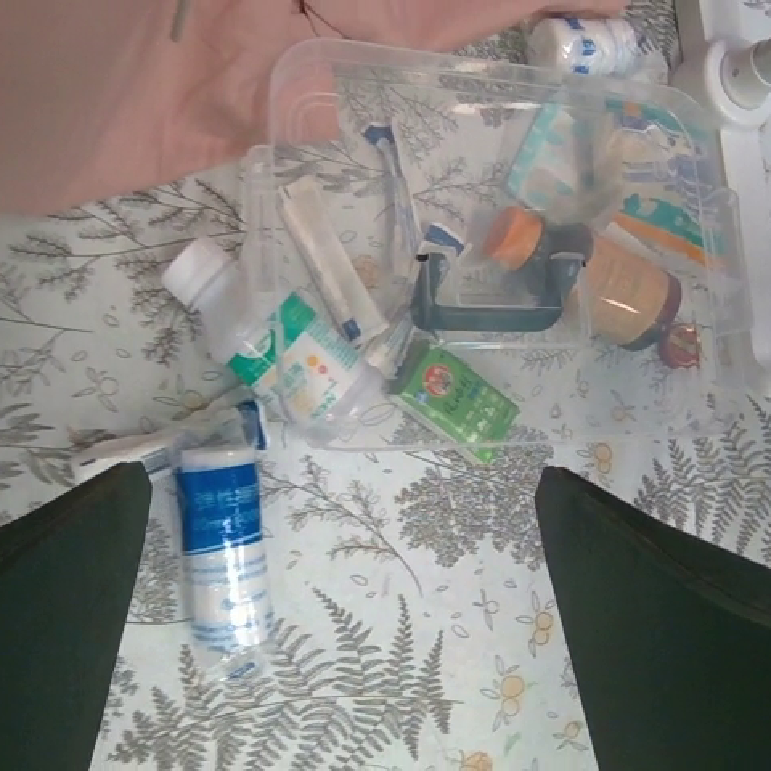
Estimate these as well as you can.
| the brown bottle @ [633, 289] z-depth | 13.4 inches. |
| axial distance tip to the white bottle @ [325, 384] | 4.1 inches. |
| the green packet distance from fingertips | 7.4 inches. |
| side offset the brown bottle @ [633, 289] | 5.5 inches to the right. |
